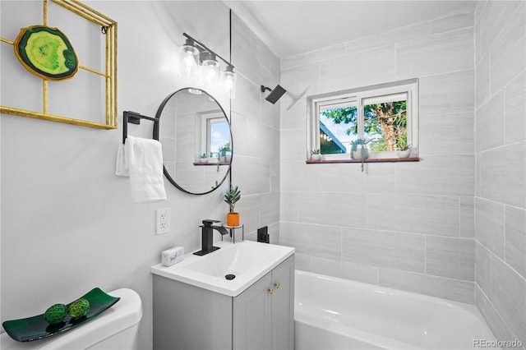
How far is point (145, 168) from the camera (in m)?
1.071
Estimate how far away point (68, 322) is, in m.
0.796
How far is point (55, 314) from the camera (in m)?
0.800
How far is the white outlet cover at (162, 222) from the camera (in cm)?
133.8
